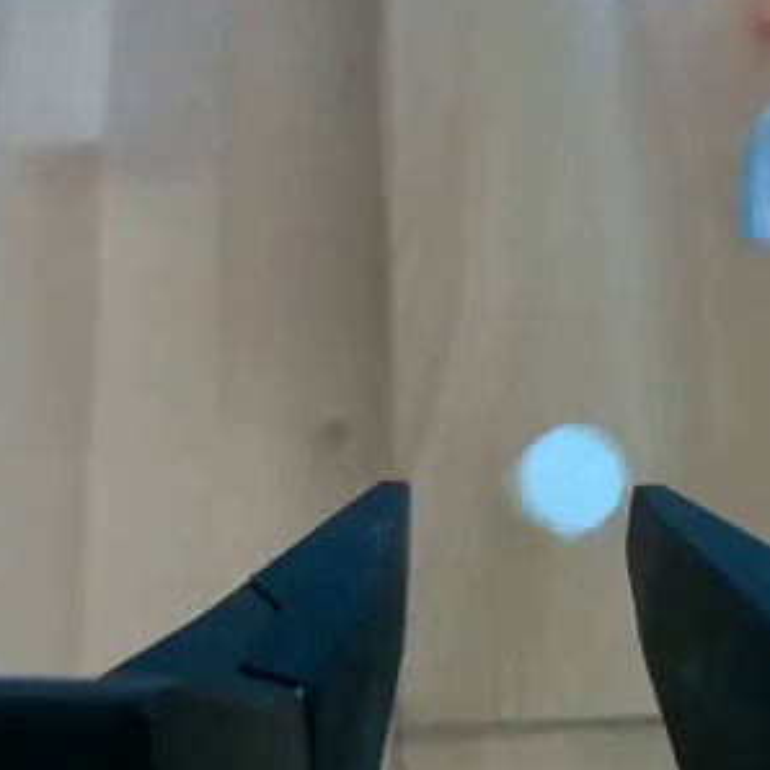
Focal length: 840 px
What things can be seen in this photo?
Two dark gripper jaws, a round white object, a partly visible blue object, a reddish-orange bit at the edge, and a wooden surface.
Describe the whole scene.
A gripper with two dark jaws is held over a pale wooden surface with visible plank lines. A round, whitish object lies near the right jaw. Part of a light blue object and a bit of something reddish-orange show at the right edge, and the picture is rather blurry.
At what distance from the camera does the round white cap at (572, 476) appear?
Roughly 0.227m.
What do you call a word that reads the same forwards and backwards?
A palindrome
